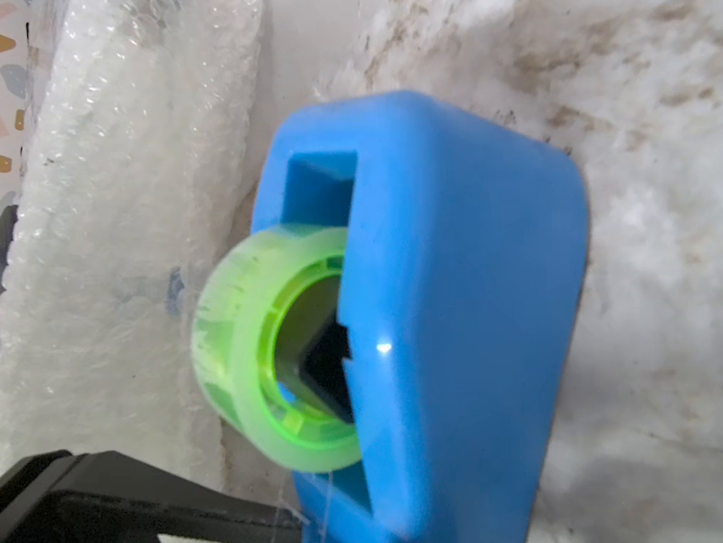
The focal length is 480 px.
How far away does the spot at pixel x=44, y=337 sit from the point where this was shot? 20.8 cm
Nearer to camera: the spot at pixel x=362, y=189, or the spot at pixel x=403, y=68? the spot at pixel x=362, y=189
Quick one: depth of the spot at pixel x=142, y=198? 21.5 cm
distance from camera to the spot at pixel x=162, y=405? 22.1 cm
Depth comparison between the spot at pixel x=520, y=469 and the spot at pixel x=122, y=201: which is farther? the spot at pixel x=122, y=201
